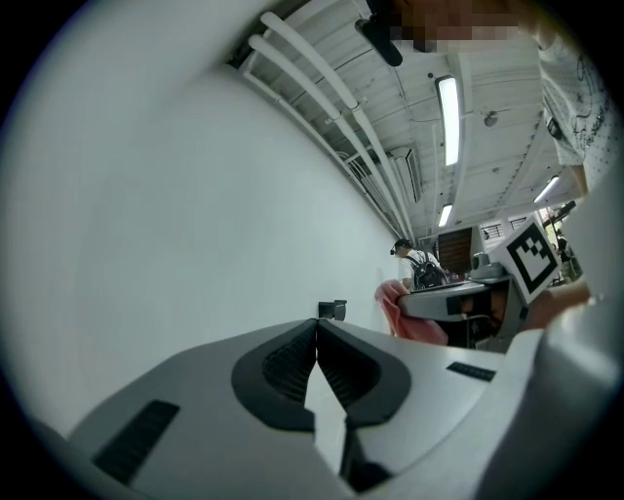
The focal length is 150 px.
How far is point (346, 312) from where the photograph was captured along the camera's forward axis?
42.91 inches

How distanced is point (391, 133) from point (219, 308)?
2.189 meters

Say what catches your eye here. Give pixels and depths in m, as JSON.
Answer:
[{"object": "cloth", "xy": [420, 329], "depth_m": 0.123}]

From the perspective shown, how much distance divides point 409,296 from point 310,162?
121.2cm

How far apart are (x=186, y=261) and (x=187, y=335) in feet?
0.794

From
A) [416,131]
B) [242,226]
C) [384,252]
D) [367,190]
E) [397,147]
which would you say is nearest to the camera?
[242,226]

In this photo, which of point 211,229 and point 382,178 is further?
point 382,178

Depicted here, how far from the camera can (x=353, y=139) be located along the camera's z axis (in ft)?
3.773

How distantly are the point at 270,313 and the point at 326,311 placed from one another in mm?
345

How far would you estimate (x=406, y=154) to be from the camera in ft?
4.666

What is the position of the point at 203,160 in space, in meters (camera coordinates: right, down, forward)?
(-0.445, -0.360, 0.460)

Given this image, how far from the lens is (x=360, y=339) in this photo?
0.073 meters

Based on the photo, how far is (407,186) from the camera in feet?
6.345

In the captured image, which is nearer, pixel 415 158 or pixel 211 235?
pixel 211 235

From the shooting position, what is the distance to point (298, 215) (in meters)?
0.866

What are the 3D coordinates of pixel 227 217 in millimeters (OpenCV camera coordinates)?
(-341, -129, 531)

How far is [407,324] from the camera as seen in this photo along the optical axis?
137 mm

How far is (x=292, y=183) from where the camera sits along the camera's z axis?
87.8 centimetres
